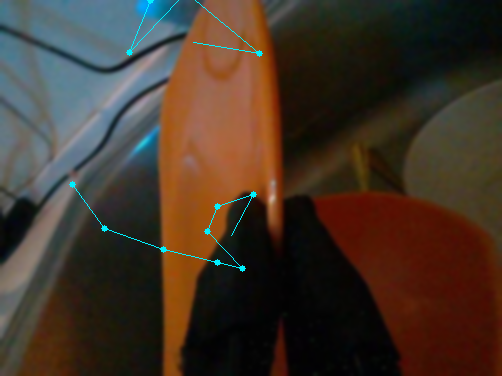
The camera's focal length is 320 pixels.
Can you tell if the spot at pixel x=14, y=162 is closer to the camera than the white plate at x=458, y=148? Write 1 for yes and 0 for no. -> 0
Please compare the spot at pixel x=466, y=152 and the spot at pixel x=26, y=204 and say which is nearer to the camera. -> It's the spot at pixel x=466, y=152.
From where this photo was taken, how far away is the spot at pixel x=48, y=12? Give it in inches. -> I'd say 13.2 inches.
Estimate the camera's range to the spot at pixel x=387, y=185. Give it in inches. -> That's 11.8 inches.
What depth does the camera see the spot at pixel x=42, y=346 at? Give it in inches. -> Roughly 9.1 inches.
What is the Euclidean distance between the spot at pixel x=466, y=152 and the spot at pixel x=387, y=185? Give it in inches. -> approx 2.8 inches
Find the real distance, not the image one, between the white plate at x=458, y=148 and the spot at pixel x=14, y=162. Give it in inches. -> Roughly 21.6 inches.
